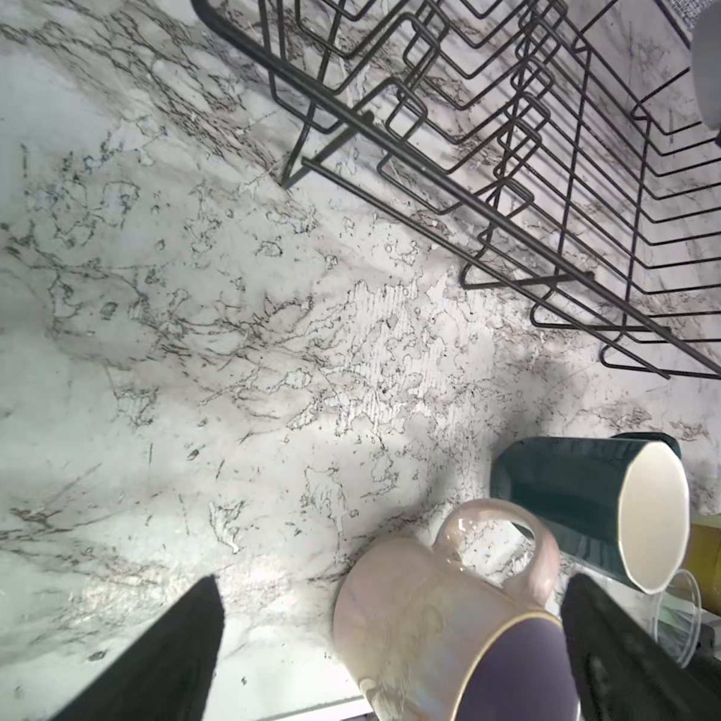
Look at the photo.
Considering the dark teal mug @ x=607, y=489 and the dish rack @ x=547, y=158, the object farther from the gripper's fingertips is the dish rack.
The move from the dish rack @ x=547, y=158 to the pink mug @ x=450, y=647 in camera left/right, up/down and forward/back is 12.1 centimetres left, 29.8 centimetres down and 20.0 centimetres back.
